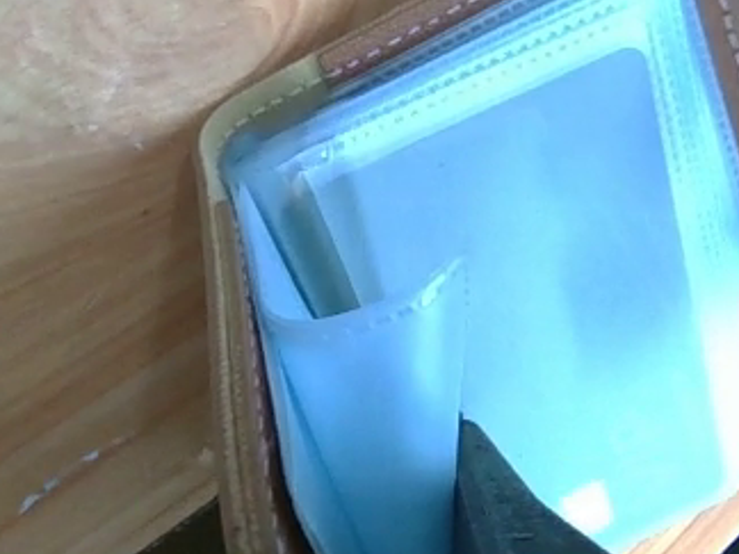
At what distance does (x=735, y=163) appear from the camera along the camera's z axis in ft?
0.475

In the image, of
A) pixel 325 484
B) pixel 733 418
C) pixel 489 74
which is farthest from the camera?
pixel 733 418

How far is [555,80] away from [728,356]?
56 mm

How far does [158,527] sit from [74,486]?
0.015m

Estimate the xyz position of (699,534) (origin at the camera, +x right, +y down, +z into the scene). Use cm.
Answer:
(7.6, 5.9, 22.2)

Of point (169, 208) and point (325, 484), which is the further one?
point (169, 208)

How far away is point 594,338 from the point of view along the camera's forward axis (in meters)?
0.145

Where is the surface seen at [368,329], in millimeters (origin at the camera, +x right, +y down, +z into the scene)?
(0, 5, 98)

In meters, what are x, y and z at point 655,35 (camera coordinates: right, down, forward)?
(0.038, -0.032, 0.133)

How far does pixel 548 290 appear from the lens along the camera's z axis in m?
0.139

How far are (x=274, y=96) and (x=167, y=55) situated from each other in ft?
0.049

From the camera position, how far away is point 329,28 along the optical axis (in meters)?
0.142

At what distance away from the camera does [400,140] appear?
0.411 ft

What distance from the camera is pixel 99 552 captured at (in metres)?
0.138

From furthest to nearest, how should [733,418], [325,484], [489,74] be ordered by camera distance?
[733,418] → [489,74] → [325,484]

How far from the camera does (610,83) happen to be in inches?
5.20

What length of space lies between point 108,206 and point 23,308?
0.017 m

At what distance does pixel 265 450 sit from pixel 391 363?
0.015 meters

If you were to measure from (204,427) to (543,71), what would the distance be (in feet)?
0.226

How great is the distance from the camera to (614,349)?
0.147 m

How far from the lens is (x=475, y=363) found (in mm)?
139

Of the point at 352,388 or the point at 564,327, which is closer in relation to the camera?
the point at 352,388
